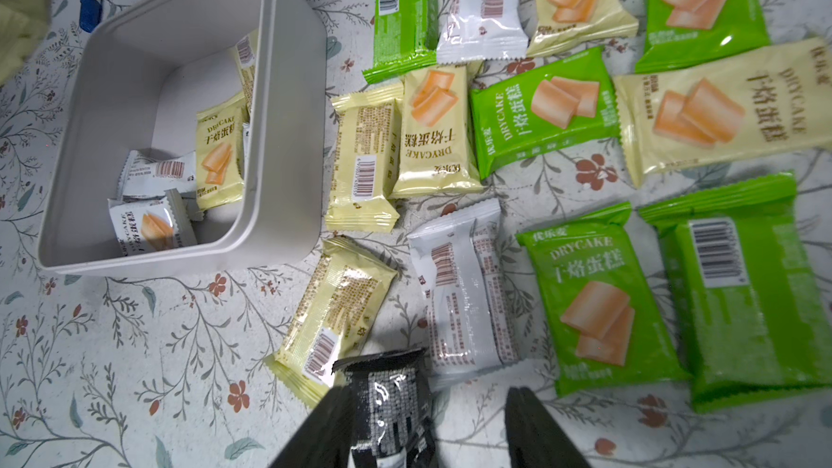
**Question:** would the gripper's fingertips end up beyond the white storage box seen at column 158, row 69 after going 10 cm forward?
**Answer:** no

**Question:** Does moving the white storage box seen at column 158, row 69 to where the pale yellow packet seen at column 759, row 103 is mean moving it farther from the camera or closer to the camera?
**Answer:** closer

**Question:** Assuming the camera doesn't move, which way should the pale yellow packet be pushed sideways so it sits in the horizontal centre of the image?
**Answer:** left

